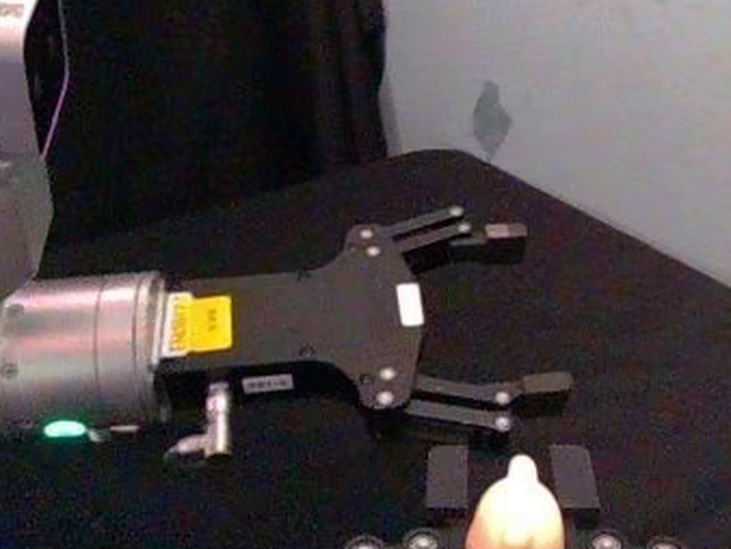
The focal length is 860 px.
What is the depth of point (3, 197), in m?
0.235
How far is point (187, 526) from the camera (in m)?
0.409
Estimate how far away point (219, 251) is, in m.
0.690
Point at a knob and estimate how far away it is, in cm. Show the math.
Position in the image: (515, 532)
Endpoints: (471, 523), (566, 542)
Size in the image = √((566 - 471)² + (542 - 523)²) = 97 px
True size ≈ 1.5 cm
Depth = focal length · true size / size in the image = 860 · 1.5 / 97 = 13.3 cm
